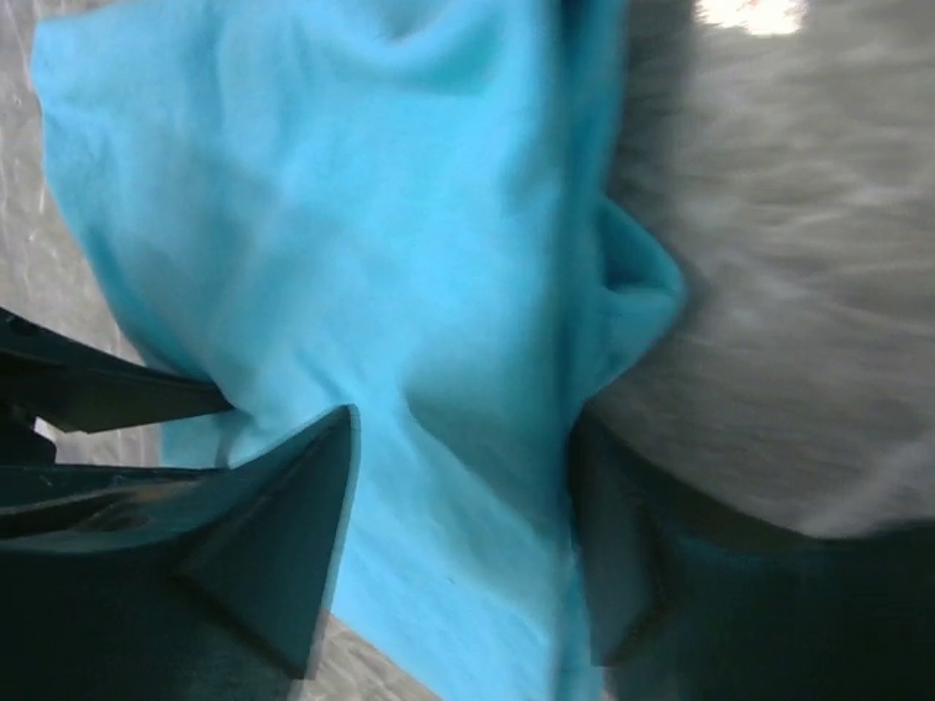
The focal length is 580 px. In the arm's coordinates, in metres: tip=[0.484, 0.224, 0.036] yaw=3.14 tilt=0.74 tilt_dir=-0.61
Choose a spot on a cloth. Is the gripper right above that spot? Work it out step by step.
Cloth: pixel (329, 203)
Going straight down, the gripper lands at: (458, 418)
Error right in the picture ≈ -0.043 m
Error up in the picture ≈ 0.050 m
Picture right, in the arm's axes = (cos(yaw), sin(yaw)) = (cos(3.14), sin(3.14)) = (-1.000, 0.002)
Picture up, in the arm's axes = (-sin(yaw), cos(yaw)) = (-0.002, -1.000)
Move = error right * picture right + error up * picture up = -0.043 * (-1.000, 0.002) + 0.050 * (-0.002, -1.000) = (0.043, -0.050) m
New position = tip + move = (0.484, 0.224) + (0.043, -0.050) = (0.527, 0.174) m
Distance to move = sqrt(0.043^2 + (-0.050)^2) = 0.066 m
Lined up (within 0.02 m)? 0.066 >= 0.02, so no
